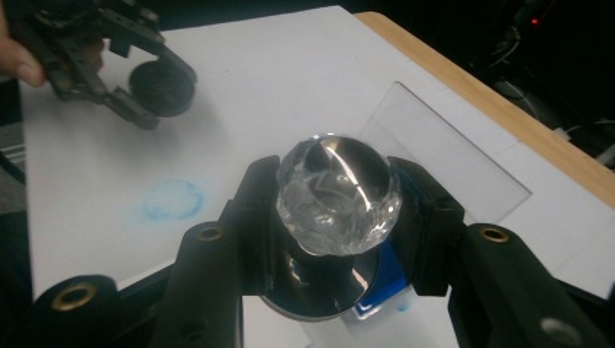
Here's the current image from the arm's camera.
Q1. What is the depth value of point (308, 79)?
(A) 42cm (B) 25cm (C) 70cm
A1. A

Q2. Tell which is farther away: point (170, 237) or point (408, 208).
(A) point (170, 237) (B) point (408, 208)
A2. A

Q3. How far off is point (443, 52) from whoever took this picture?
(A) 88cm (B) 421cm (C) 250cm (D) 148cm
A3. D

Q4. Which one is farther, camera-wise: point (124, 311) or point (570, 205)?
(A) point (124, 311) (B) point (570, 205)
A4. B

